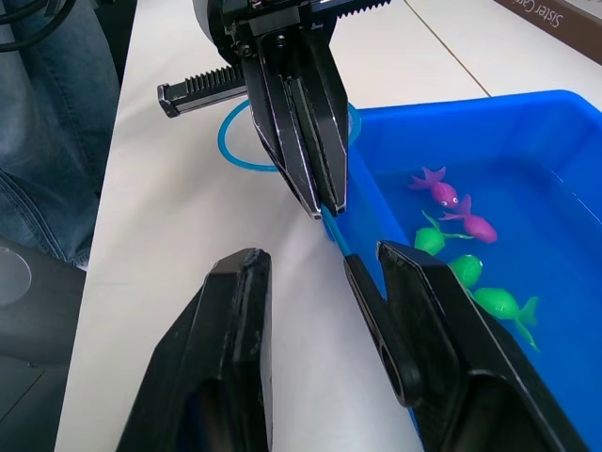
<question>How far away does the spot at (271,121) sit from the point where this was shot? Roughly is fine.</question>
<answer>12cm</answer>
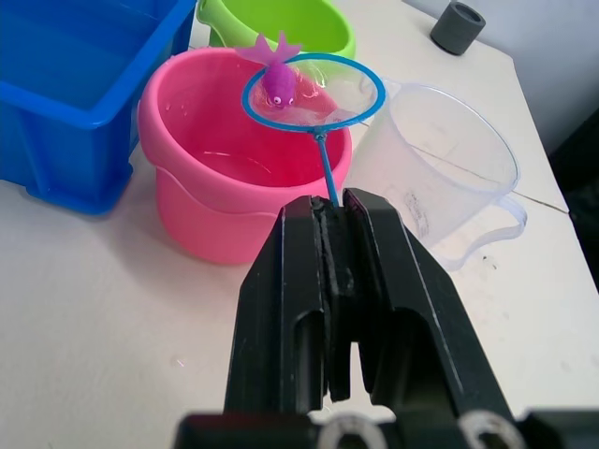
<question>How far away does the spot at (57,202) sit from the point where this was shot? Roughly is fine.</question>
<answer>23cm</answer>
